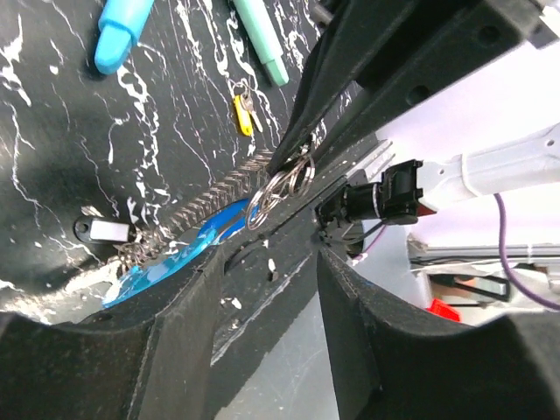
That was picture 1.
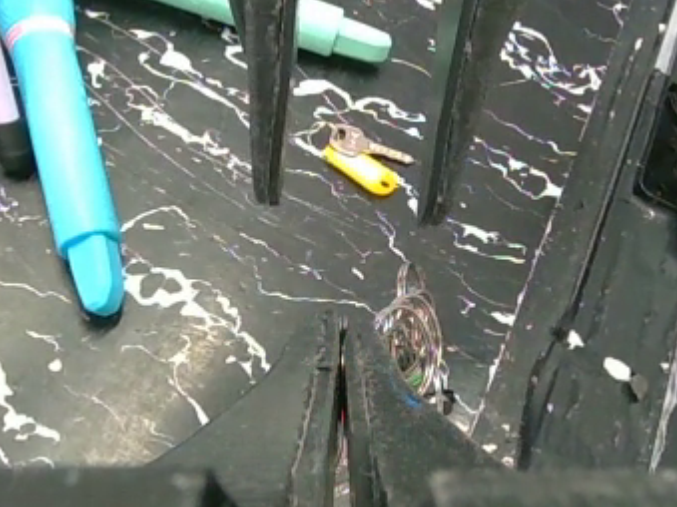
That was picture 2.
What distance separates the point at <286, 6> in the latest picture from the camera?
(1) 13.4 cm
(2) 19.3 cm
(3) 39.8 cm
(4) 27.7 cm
(1) 13.4 cm

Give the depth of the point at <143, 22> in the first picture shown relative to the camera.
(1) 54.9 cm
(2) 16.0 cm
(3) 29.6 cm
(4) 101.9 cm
(3) 29.6 cm

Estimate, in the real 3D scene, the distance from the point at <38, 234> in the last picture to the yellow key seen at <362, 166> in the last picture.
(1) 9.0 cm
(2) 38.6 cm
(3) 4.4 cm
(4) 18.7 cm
(4) 18.7 cm

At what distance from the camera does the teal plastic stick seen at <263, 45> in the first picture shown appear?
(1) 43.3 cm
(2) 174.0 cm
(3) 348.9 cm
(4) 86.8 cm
(1) 43.3 cm

